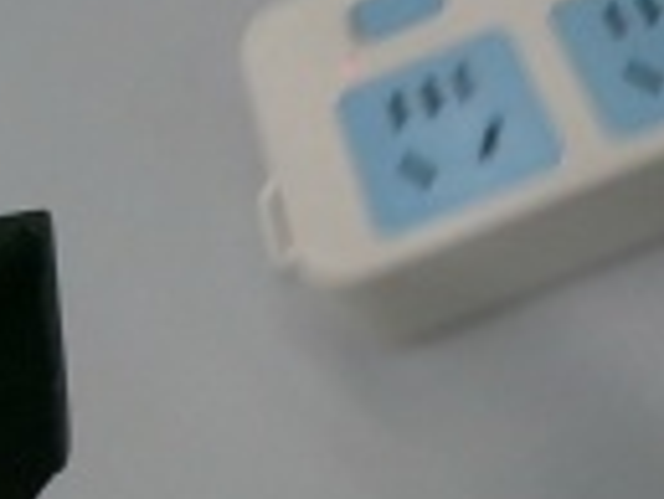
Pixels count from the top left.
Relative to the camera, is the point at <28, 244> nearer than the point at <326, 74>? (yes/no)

yes

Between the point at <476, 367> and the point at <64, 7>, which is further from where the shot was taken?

Comparing the point at <476, 367> and the point at <64, 7>, the more distant object is the point at <64, 7>.

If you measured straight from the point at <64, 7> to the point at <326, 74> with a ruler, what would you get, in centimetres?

The point at <64, 7> and the point at <326, 74> sit about 10.9 centimetres from each other.

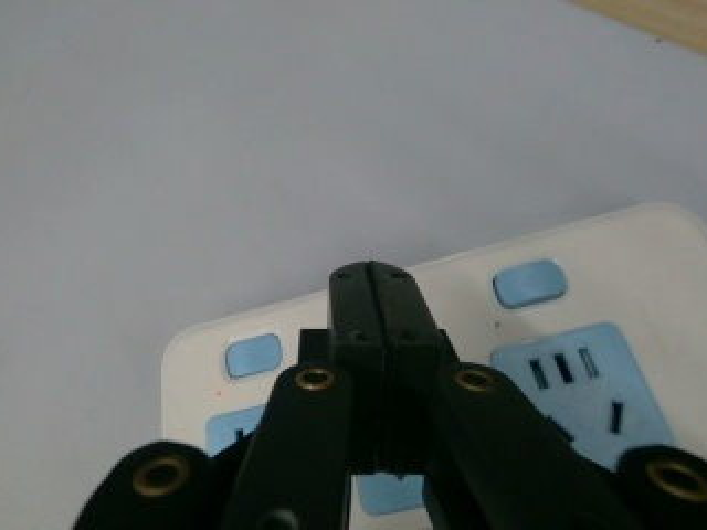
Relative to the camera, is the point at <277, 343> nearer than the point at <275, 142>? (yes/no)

yes

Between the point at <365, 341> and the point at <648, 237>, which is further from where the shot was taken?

Comparing the point at <365, 341> and the point at <648, 237>, the more distant object is the point at <648, 237>.

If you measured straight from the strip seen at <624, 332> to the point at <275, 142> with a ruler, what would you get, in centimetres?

The strip seen at <624, 332> and the point at <275, 142> sit about 15.9 centimetres from each other.

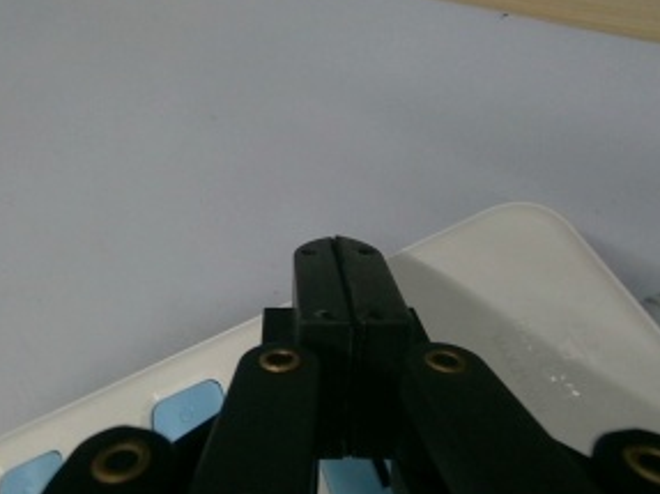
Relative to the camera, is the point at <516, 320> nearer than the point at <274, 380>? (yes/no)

no

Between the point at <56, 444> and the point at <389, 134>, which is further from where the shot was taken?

Comparing the point at <56, 444> and the point at <389, 134>, the more distant object is the point at <389, 134>.

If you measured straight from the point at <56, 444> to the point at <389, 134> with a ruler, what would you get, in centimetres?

The point at <56, 444> and the point at <389, 134> sit about 13.1 centimetres from each other.

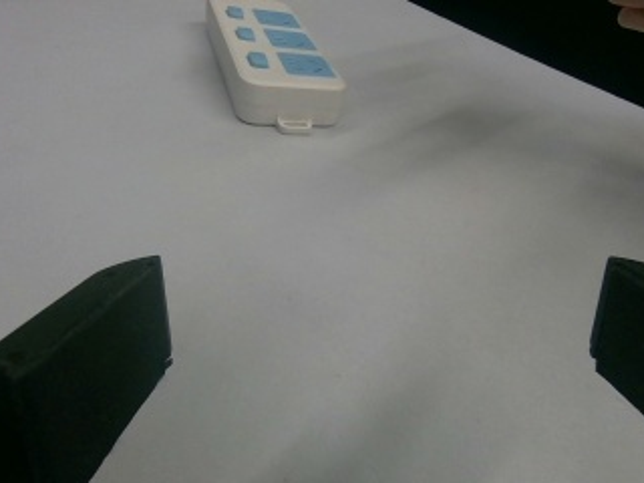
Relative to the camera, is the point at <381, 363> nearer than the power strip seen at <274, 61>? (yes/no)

yes

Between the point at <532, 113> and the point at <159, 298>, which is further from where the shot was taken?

Comparing the point at <532, 113> and the point at <159, 298>, the more distant object is the point at <532, 113>.

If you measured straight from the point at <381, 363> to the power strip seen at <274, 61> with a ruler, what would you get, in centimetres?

The point at <381, 363> and the power strip seen at <274, 61> sit about 21.2 centimetres from each other.

